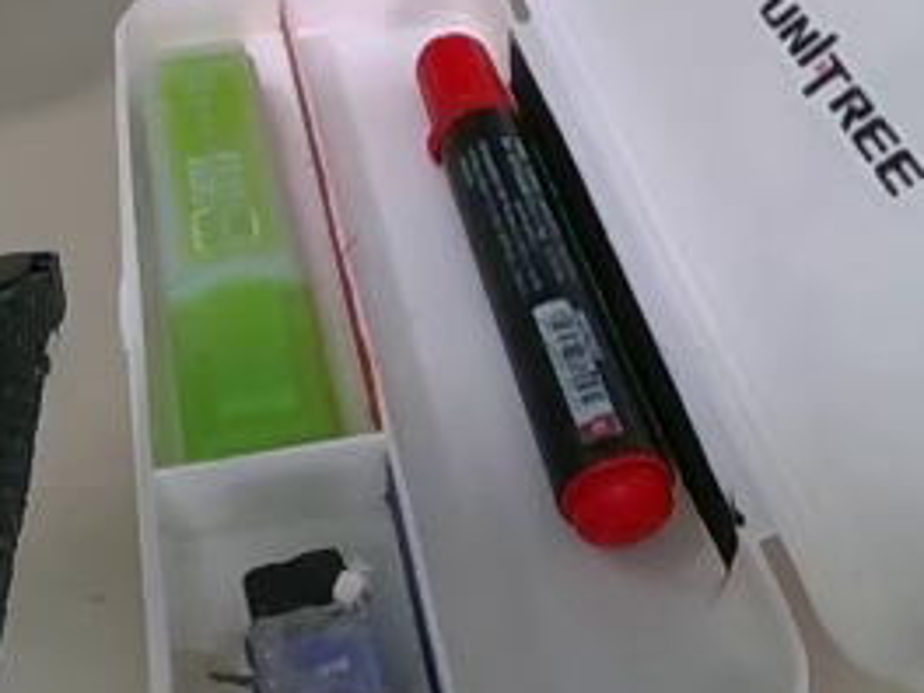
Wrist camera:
What width must the gripper clear to close on the red marker at (x=607, y=467)? (in millimeters) No need to be exact. Say it as you would aloud. seventeen millimetres
